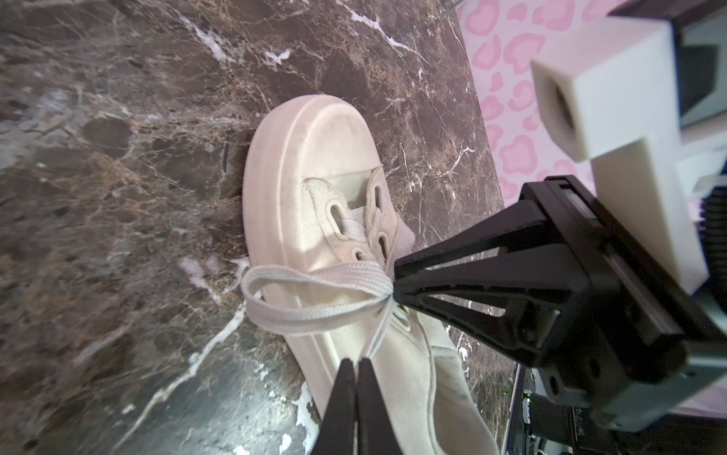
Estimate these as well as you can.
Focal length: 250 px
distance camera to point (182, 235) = 128 mm.
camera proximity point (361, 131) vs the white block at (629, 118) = The white block at (629, 118).
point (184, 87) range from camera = 139 mm.
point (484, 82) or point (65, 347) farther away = Point (484, 82).
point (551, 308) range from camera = 103 mm.
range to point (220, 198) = 144 mm.
